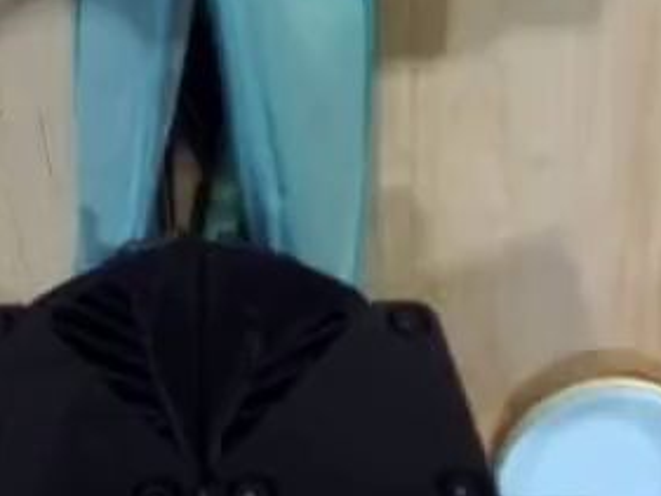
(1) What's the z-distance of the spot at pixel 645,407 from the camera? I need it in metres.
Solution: About 0.330 metres.
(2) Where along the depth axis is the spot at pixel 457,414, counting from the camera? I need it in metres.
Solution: The camera is 0.146 metres from the spot at pixel 457,414.
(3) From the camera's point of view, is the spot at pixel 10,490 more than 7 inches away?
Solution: Nope
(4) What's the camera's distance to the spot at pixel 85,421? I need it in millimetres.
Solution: I'd say 140 millimetres.
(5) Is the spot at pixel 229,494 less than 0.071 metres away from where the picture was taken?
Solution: Nope
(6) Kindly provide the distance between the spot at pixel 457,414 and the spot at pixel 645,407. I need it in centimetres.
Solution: 20.7 centimetres or so.
